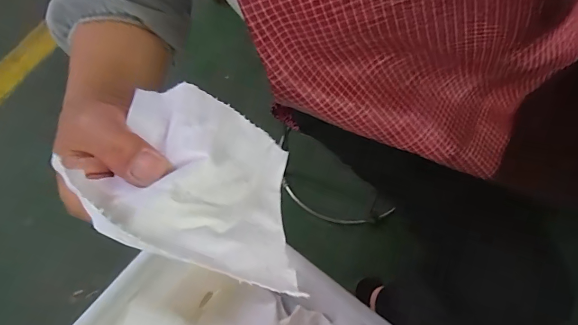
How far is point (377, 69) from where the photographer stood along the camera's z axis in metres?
0.32

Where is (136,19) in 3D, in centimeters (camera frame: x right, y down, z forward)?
(-13.0, -12.2, 32.1)

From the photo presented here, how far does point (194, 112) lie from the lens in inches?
9.07

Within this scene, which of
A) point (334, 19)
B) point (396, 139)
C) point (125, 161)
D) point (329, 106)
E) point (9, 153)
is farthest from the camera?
point (9, 153)

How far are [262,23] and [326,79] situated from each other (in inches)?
2.93

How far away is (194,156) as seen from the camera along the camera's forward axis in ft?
0.67

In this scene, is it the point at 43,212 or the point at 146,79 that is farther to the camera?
the point at 43,212

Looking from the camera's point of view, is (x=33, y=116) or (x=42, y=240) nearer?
(x=42, y=240)

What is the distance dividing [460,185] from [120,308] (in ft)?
1.87

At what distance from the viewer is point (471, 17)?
251 millimetres

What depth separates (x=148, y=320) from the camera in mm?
662

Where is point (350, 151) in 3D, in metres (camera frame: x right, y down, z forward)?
(0.086, -0.015, 0.524)

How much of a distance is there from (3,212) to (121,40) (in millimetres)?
1092

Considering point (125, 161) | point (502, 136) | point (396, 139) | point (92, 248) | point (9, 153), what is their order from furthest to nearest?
point (9, 153)
point (92, 248)
point (502, 136)
point (396, 139)
point (125, 161)

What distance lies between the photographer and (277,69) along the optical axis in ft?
0.93

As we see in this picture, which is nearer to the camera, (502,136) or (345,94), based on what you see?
(345,94)

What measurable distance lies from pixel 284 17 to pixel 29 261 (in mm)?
1018

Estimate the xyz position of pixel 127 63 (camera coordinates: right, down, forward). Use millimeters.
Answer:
(-129, -79, 300)

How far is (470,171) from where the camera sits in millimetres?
380

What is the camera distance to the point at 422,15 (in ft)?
0.83

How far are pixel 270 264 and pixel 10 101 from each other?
1341 mm

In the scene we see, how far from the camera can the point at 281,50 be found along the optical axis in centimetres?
27.4

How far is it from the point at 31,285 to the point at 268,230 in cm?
95.7
